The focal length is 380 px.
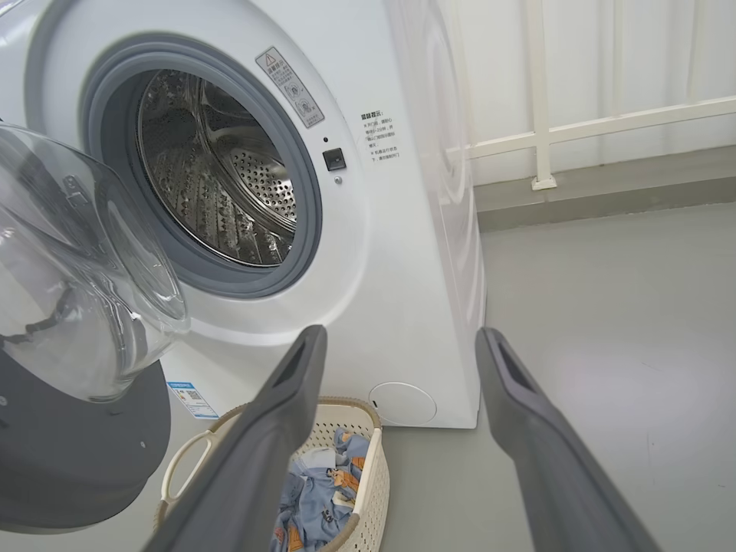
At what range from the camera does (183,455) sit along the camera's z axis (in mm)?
527

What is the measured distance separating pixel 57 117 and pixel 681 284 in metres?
1.063

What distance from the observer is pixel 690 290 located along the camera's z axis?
0.705m

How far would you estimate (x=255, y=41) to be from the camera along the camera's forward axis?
35.6 cm

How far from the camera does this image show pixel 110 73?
0.415 metres

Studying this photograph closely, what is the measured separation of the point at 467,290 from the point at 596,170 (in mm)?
884

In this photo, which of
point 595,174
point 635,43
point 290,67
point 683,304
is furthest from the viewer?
point 595,174

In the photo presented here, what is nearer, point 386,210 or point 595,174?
point 386,210

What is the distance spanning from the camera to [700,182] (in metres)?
0.926

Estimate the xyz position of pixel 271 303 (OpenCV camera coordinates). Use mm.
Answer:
(-141, 41, 559)

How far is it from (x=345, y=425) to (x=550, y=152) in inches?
41.05

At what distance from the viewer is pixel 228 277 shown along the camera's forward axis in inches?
22.50

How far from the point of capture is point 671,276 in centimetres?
75.7

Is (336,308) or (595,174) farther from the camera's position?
(595,174)

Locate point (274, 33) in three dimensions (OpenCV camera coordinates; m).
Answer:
(-0.086, -0.221, 0.346)

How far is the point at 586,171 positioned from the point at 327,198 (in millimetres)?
1056

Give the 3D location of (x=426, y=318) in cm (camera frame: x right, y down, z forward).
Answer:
(7.1, 5.3, 46.8)

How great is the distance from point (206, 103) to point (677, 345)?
93.0cm

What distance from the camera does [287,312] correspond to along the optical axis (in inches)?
21.95

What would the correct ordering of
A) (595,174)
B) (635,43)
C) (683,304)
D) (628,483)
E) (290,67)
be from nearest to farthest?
1. (290,67)
2. (628,483)
3. (683,304)
4. (635,43)
5. (595,174)

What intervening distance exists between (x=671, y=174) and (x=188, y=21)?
1189 millimetres

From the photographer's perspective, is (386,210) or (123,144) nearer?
(386,210)

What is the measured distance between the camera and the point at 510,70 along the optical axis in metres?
1.016
